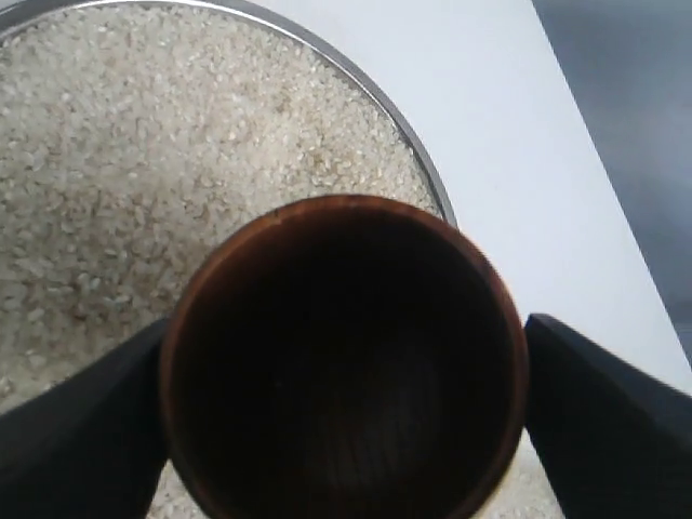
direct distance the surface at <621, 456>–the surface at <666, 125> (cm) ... 55.9
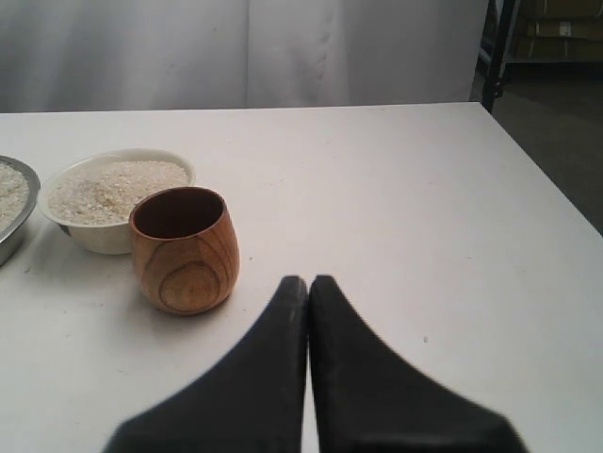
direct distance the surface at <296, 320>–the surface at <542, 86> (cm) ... 266.1
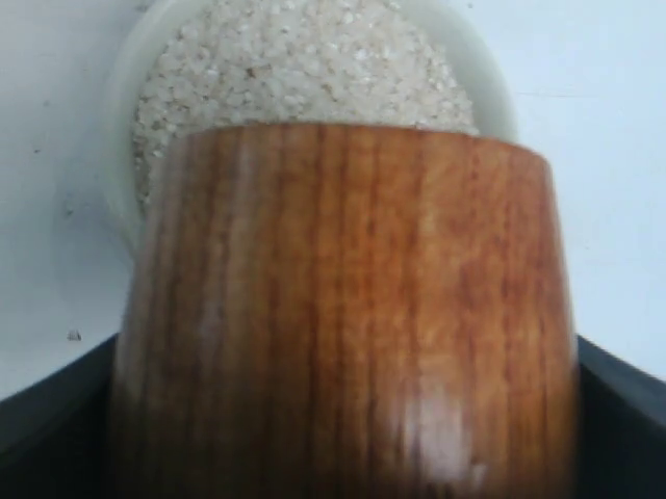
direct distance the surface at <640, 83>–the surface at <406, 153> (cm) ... 22.3
